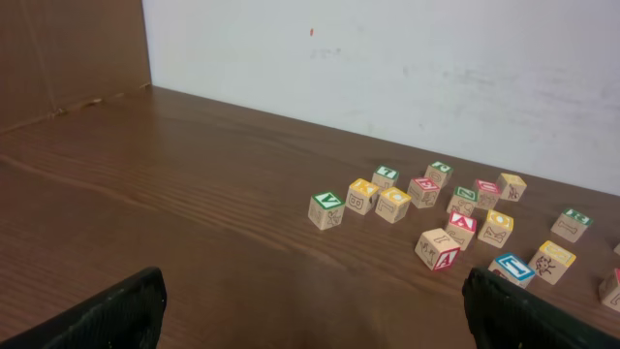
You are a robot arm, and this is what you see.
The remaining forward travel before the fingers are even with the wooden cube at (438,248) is seven inches.
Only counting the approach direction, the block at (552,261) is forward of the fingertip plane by seven inches.
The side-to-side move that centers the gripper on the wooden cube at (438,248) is five inches to the right.
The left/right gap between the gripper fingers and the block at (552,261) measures ten inches to the right.
